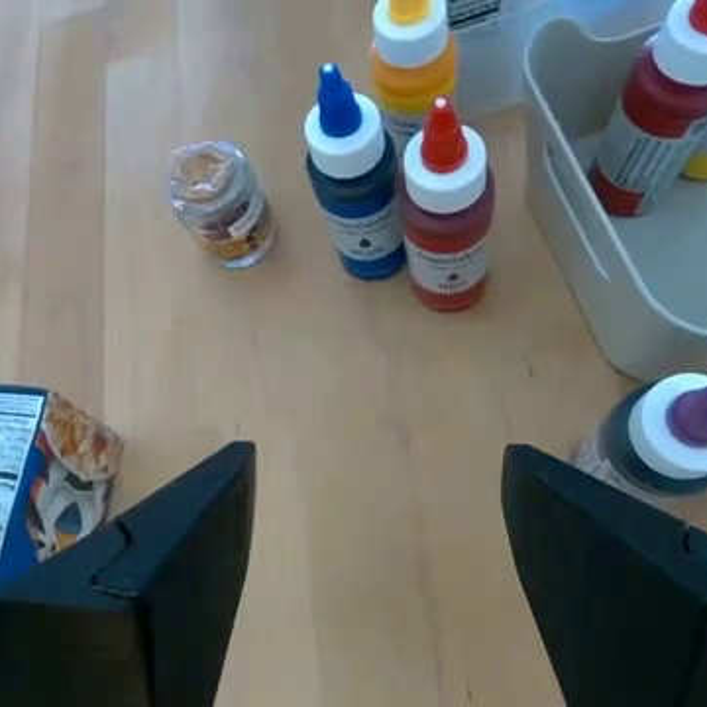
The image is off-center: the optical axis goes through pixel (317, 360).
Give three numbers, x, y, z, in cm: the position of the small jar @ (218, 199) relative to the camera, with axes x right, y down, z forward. (-4.3, -6.9, 27.5)
